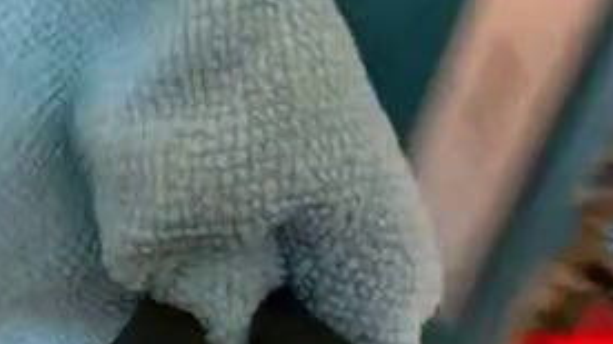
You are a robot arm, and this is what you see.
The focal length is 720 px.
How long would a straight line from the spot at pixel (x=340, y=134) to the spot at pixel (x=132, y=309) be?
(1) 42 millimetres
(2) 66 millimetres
(1) 42 millimetres
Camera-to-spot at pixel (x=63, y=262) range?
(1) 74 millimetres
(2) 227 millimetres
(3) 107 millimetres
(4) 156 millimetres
(3) 107 millimetres
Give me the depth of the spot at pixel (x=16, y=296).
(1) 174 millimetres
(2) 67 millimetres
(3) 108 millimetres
(3) 108 millimetres
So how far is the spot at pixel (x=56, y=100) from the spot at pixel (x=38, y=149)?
8 millimetres
